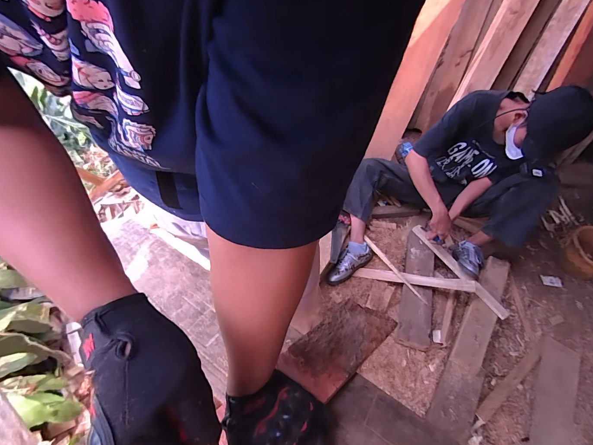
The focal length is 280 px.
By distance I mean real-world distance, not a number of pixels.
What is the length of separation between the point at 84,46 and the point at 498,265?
4.909 feet

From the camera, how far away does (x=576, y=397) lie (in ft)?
3.142

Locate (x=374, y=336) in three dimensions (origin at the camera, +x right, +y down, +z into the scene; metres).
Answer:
(0.129, 0.189, 0.462)

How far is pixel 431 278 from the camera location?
3.866 ft

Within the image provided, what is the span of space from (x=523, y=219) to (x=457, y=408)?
2.717 feet

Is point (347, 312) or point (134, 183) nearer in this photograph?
point (347, 312)

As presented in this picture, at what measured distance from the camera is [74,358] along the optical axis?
108.3 centimetres

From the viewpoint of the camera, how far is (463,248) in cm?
126.2

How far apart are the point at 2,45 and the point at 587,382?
1668mm

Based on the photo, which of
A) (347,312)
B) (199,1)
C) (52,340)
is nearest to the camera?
(199,1)

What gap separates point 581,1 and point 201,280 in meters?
1.875

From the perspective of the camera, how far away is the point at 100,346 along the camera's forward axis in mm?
227

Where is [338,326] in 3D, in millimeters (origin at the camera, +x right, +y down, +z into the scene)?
(72, 177, 478)

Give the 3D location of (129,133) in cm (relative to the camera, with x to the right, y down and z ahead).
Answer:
(-15.4, -8.2, 26.2)

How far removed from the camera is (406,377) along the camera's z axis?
1.044 m

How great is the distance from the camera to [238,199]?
190 mm

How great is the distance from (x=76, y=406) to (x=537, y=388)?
1.647 metres

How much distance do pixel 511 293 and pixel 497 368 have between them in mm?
374

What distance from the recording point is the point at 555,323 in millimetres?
1163

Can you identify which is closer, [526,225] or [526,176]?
[526,176]

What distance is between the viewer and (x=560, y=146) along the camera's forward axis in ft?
2.791

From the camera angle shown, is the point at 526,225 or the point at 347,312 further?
the point at 526,225

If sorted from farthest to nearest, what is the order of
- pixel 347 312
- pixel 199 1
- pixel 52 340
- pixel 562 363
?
1. pixel 52 340
2. pixel 562 363
3. pixel 347 312
4. pixel 199 1
